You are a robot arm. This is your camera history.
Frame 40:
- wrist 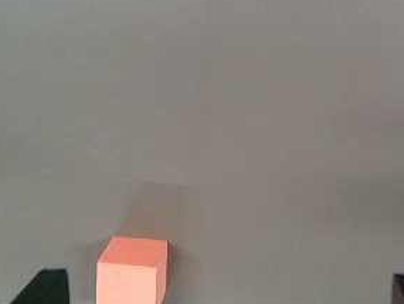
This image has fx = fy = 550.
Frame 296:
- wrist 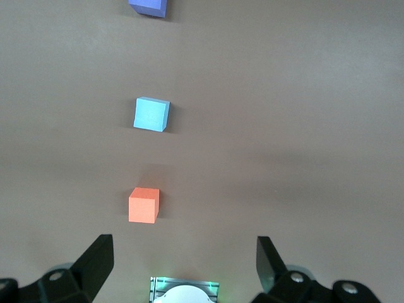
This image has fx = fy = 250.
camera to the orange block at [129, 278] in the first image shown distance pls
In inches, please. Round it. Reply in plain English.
Somewhere near 23 inches.

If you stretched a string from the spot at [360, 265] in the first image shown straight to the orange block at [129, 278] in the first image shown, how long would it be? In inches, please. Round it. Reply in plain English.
About 10 inches apart.

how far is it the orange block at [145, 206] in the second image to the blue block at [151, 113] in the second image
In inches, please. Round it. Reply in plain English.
Looks like 8 inches.

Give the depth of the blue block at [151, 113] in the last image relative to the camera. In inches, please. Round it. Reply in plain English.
About 20 inches from the camera.

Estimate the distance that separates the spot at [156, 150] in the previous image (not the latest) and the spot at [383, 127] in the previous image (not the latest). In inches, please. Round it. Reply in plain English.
approx 9 inches

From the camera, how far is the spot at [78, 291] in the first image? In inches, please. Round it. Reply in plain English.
Its depth is about 26 inches.

